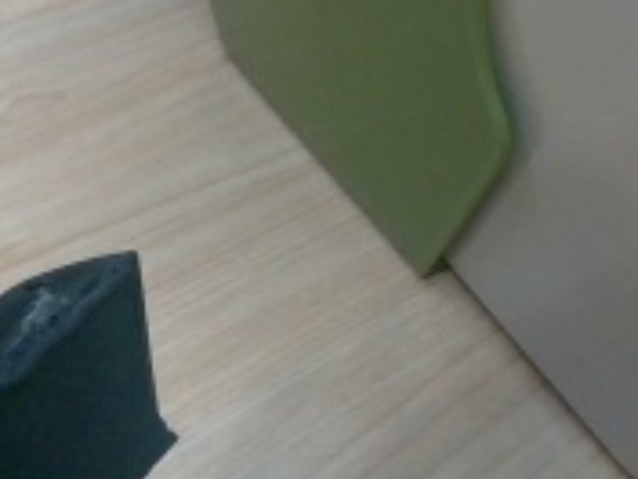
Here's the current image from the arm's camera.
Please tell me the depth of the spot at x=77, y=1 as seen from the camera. 30.0 cm
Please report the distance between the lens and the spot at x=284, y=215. 21.9 cm
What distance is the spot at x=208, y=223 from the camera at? 22.1 cm
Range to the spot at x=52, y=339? 7.8 cm
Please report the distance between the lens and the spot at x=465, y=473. 16.3 cm
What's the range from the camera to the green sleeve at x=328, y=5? 17.2 cm
